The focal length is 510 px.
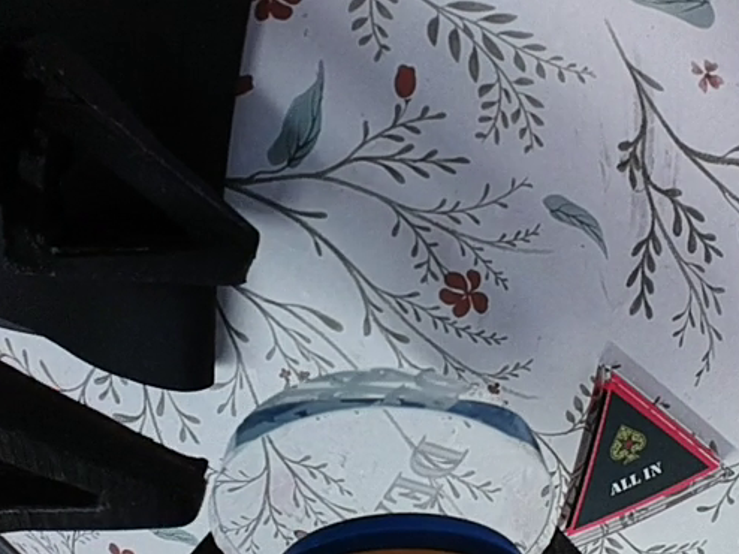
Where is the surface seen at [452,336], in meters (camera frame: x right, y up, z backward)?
(0.024, -0.017, -0.147)

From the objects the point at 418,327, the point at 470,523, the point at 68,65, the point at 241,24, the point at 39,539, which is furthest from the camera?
the point at 39,539

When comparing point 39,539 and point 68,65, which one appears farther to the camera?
point 39,539

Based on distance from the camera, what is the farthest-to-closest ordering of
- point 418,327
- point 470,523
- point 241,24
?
point 418,327, point 241,24, point 470,523

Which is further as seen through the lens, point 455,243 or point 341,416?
point 455,243

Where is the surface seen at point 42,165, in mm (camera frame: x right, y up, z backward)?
(-80, 28, -106)

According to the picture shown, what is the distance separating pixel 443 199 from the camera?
0.461ft

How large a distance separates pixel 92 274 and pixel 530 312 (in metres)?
0.124

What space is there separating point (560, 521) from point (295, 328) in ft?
0.363

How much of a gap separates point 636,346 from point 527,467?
0.087 m

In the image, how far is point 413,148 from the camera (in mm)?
139

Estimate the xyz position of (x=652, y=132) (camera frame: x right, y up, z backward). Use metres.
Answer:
(0.082, 0.043, -0.129)

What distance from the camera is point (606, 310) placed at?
0.140m

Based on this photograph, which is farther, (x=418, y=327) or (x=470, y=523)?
(x=418, y=327)

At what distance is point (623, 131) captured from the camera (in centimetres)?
13.0

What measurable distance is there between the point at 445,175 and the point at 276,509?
3.86 inches

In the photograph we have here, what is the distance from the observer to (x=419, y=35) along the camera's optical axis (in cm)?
13.3

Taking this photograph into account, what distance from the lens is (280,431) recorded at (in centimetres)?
7.6

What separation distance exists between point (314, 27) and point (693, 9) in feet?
0.380

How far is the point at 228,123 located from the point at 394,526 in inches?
4.33

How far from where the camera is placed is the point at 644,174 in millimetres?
131

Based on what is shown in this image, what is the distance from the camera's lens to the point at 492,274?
0.142m

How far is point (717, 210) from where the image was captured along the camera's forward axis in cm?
13.0
